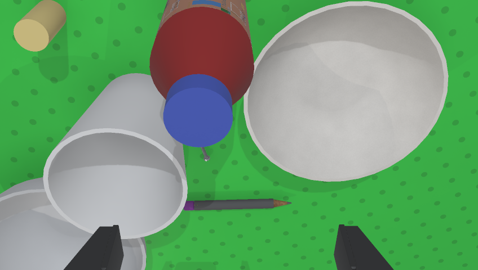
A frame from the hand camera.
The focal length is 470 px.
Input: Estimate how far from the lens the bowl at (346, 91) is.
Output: around 385mm
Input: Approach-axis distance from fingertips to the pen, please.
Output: around 236mm
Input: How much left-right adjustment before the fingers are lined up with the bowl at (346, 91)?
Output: right 95mm
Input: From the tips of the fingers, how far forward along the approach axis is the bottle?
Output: around 97mm
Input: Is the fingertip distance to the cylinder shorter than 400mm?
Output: yep
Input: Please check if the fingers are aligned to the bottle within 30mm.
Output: yep
